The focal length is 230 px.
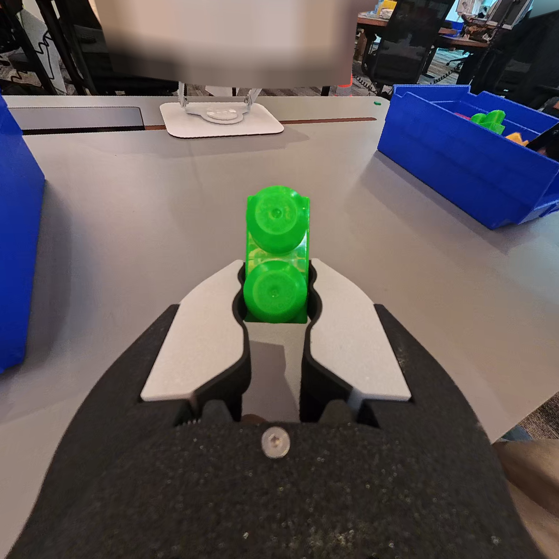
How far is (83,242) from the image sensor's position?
0.812 feet

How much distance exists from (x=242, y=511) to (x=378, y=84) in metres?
3.56

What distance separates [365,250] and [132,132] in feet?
1.44

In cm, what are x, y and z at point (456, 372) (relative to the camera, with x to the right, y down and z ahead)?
(15.6, 8.2, 20.7)

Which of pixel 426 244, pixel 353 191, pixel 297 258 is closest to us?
pixel 297 258

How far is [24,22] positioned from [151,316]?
8.840 feet

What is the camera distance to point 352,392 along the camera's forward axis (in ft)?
0.21

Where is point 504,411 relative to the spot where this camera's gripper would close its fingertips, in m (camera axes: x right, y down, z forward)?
(0.184, 0.117, 0.047)

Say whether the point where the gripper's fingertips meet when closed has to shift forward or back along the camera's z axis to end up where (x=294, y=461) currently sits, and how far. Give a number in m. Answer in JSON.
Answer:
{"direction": "back", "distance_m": 0.097}

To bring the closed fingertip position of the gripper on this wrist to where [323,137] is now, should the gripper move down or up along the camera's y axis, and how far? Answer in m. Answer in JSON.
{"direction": "up", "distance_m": 0.288}

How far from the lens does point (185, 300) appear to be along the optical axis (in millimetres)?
95

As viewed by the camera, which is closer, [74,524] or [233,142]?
[74,524]

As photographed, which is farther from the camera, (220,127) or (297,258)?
(220,127)

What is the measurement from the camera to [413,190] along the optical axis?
0.40 metres

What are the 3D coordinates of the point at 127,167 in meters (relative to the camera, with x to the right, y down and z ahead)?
(-0.222, -0.164, 0.342)

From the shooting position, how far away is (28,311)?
0.19m

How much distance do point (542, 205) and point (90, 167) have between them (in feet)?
2.02

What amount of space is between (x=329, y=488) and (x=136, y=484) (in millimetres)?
36

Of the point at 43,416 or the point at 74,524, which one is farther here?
the point at 43,416

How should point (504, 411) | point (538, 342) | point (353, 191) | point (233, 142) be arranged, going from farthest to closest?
point (233, 142)
point (353, 191)
point (538, 342)
point (504, 411)

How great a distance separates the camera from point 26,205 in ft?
0.77

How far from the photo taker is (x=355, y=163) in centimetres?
43.4

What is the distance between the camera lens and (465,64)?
2.83 m

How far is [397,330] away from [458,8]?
4.44 metres

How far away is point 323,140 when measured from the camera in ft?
1.58

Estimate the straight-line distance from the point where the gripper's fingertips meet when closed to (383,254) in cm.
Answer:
19.6

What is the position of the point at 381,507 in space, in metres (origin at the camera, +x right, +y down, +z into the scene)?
(0.018, 0.040, 0.041)
